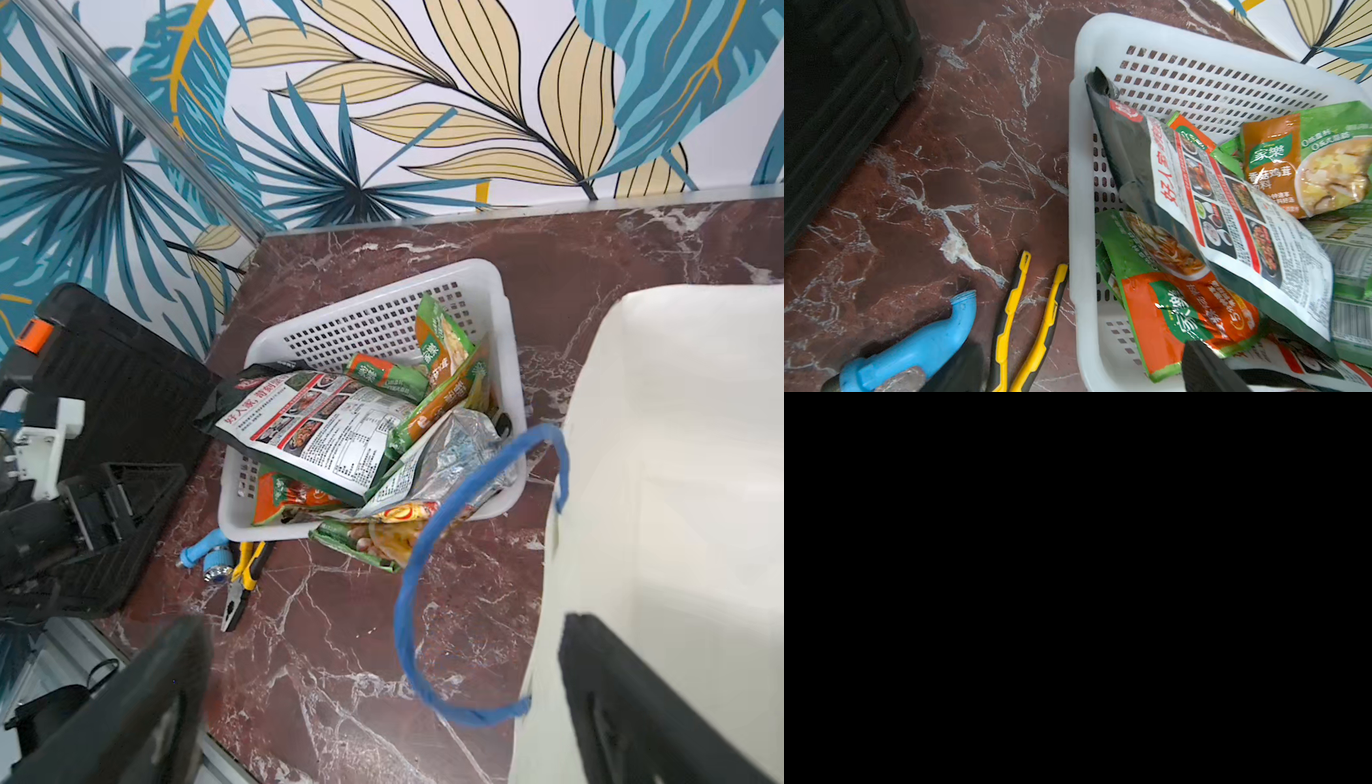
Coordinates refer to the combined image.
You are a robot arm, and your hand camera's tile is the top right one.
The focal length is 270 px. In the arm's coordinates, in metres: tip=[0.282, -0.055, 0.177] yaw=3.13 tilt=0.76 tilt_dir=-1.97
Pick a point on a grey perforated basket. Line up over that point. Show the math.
Grey perforated basket: at (1081, 170)
Spot straight below the gripper: (1021, 299)
Offset right in the image ~ 0.022 m
Offset up in the image ~ 0.086 m
Image right, in the arm's axes = (cos(yaw), sin(yaw)) = (cos(3.13), sin(3.13)) = (-1.000, 0.012)
Image up, in the arm's axes = (-sin(yaw), cos(yaw)) = (-0.012, -1.000)
Move = offset right * image right + offset up * image up = 0.022 * (-1.000, 0.012) + 0.086 * (-0.012, -1.000) = (-0.023, -0.086) m
Goal = tip + move = (0.282, -0.055) + (-0.023, -0.086) = (0.259, -0.141) m
Length of the move = sqrt((-0.023)**2 + (-0.086)**2) = 0.089 m
Already lined up (within 0.02 m)? 0.089 >= 0.02, so no
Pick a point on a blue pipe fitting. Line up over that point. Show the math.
Blue pipe fitting: at (917, 346)
Spot straight below the gripper: (1021, 299)
Offset right in the image ~ -0.078 m
Offset up in the image ~ -0.027 m
Image right, in the arm's axes = (cos(yaw), sin(yaw)) = (cos(3.13), sin(3.13)) = (-1.000, 0.012)
Image up, in the arm's axes = (-sin(yaw), cos(yaw)) = (-0.012, -1.000)
Move = offset right * image right + offset up * image up = -0.078 * (-1.000, 0.012) + (-0.027) * (-0.012, -1.000) = (0.078, 0.026) m
Goal = tip + move = (0.282, -0.055) + (0.078, 0.026) = (0.360, -0.029) m
Length of the move = sqrt(0.078**2 + 0.026**2) = 0.082 m
Already lined up (within 0.02 m)? 0.082 >= 0.02, so no
